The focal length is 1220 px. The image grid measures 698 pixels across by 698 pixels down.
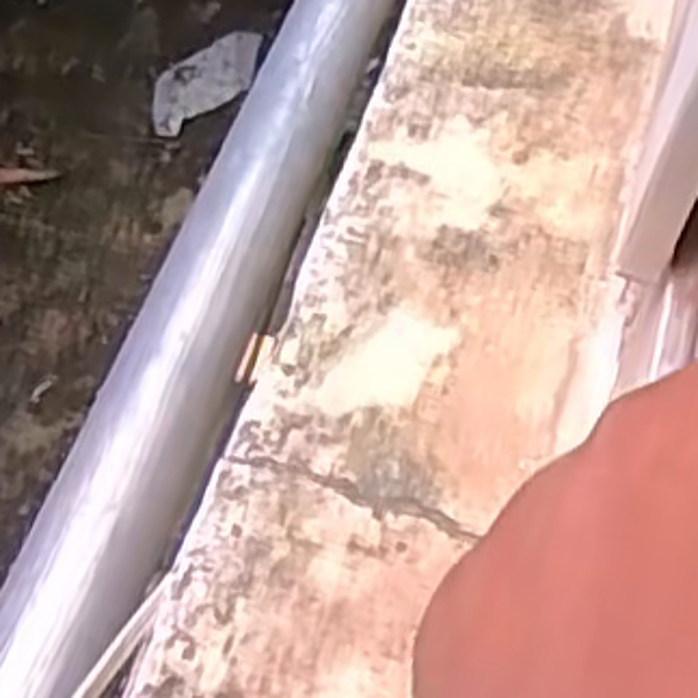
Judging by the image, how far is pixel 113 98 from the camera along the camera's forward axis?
65.56 inches

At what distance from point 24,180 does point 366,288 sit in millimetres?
1313

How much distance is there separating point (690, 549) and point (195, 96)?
161.7 centimetres

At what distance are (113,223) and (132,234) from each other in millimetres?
33

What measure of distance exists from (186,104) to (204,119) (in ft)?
0.106

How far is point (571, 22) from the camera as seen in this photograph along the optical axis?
1.273 ft

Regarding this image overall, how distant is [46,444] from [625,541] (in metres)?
1.294

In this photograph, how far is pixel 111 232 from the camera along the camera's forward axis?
1.549 meters

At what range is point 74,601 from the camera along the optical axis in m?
0.553

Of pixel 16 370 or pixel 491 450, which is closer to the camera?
pixel 491 450

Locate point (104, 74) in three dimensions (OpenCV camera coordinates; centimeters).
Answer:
(-34.4, -38.6, 168.9)

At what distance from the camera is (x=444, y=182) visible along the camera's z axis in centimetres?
35.8

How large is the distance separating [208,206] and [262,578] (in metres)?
0.400

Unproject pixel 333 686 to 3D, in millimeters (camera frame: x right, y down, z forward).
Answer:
(-3, 74, 280)

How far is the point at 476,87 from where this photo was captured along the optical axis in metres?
0.378

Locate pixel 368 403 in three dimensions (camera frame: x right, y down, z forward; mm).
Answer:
(5, 14, 319)

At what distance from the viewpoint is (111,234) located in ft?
5.081

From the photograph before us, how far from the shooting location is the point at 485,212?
34.8 centimetres

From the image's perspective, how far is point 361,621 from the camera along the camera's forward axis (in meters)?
0.287

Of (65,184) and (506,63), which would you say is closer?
(506,63)

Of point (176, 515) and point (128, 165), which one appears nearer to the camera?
point (176, 515)

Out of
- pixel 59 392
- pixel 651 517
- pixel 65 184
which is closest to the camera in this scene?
pixel 651 517

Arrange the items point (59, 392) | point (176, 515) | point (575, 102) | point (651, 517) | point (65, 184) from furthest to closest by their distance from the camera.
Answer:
point (65, 184), point (59, 392), point (176, 515), point (575, 102), point (651, 517)
